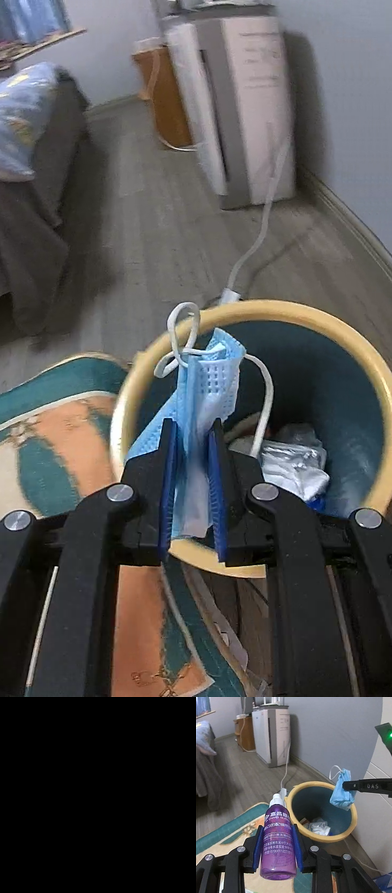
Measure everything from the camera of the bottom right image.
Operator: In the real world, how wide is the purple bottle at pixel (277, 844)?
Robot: 2.8 cm
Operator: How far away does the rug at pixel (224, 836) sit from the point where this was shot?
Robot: 29.9 cm
